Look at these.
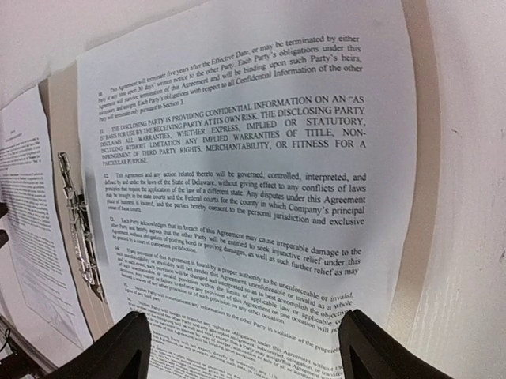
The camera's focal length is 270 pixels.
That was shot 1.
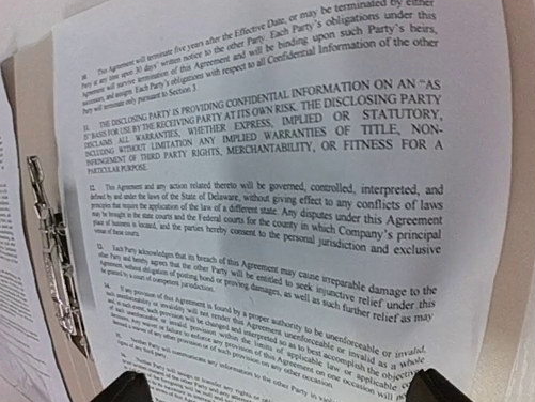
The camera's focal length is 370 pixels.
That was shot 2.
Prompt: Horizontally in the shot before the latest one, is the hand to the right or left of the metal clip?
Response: right

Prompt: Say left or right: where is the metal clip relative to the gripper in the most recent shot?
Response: left

